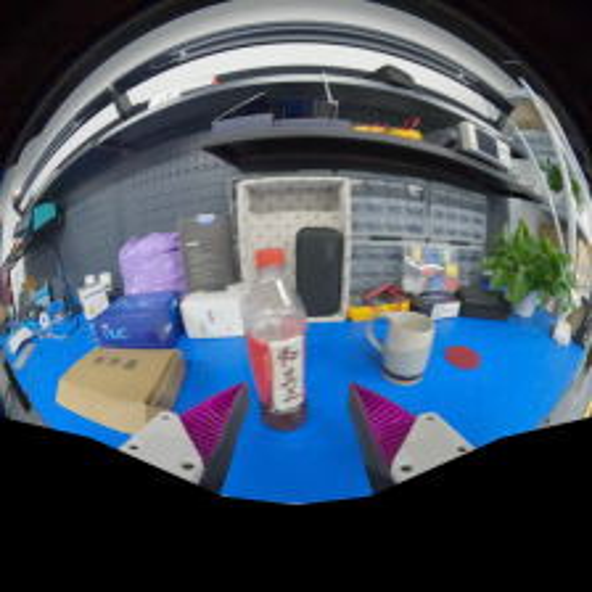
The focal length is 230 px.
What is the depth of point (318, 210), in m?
0.550
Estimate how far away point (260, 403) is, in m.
0.268
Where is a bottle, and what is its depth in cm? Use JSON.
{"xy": [276, 339], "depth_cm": 21.5}
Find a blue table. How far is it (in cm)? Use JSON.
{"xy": [318, 450], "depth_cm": 23.7}
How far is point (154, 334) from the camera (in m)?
0.398
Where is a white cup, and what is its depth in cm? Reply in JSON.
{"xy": [405, 344], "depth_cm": 31.3}
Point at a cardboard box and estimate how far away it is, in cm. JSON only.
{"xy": [120, 387], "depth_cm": 23.5}
